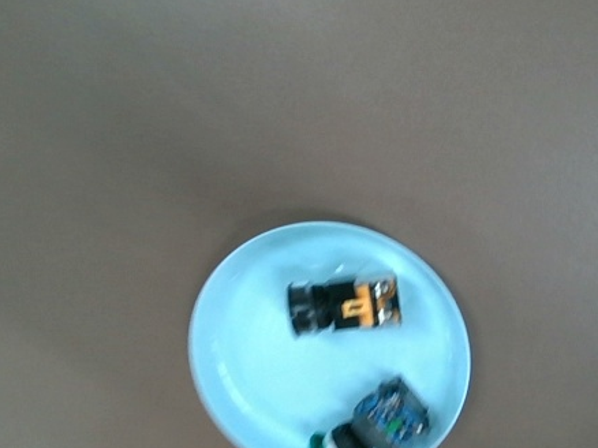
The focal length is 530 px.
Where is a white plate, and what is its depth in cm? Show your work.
Position in the image: (275, 387)
Edge pixels: (188, 347), (469, 359)
Span in pixels = √((469 − 188)² + (359 − 347)²) = 281 px
Actual span ≈ 18.7 cm
Depth = focal length × actual span ÷ span in pixels = 530 × 18.7 ÷ 281 = 35.3 cm
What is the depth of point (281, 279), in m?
0.353
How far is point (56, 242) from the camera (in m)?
0.376
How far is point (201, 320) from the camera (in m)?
0.358
